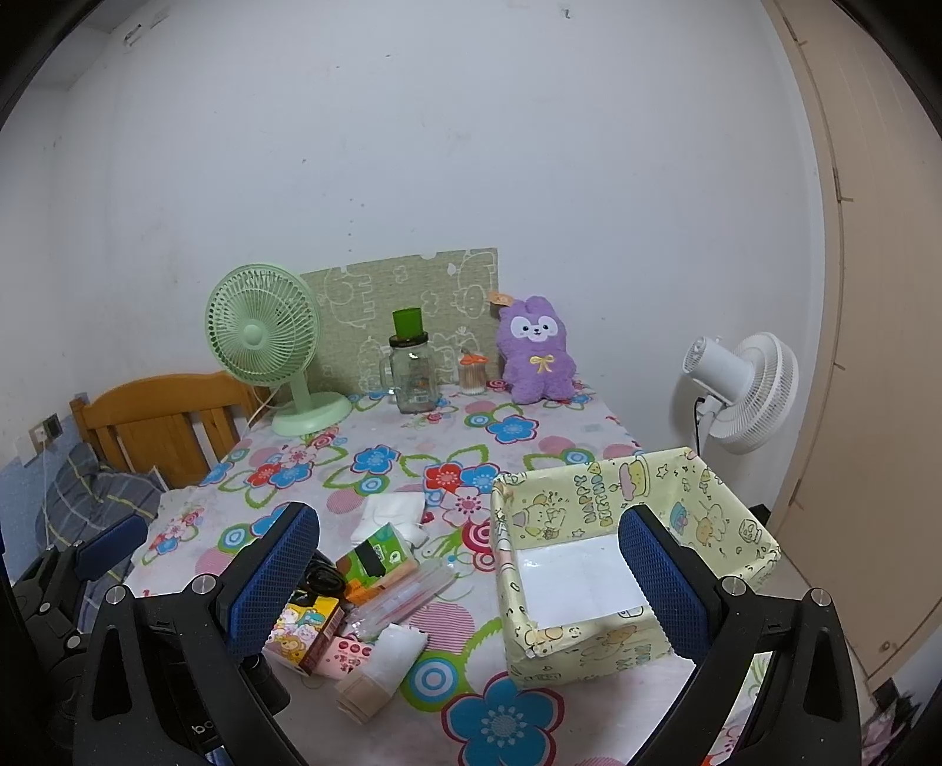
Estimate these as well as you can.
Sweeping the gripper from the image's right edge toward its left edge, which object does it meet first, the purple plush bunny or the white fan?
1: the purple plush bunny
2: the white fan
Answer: 2: the white fan
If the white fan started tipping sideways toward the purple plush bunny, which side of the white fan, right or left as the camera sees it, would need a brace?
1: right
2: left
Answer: 2: left
